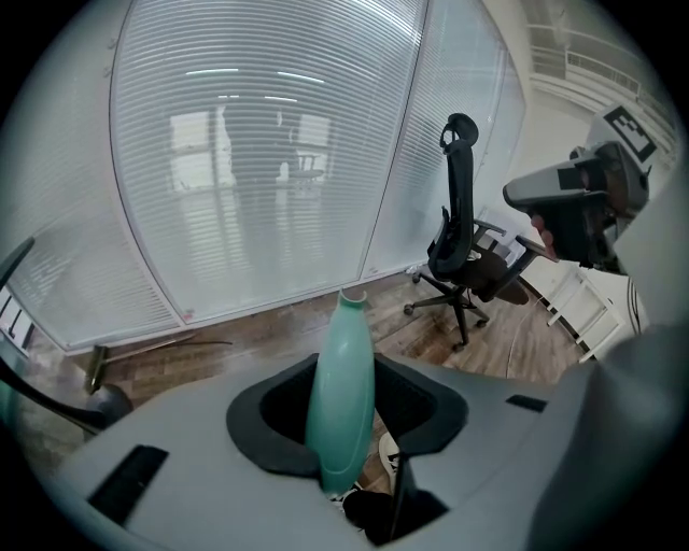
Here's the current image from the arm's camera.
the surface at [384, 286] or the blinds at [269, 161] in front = blinds at [269, 161]
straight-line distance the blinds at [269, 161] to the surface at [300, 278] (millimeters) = 579
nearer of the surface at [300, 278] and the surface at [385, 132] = surface at [385, 132]
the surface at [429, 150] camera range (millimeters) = 730
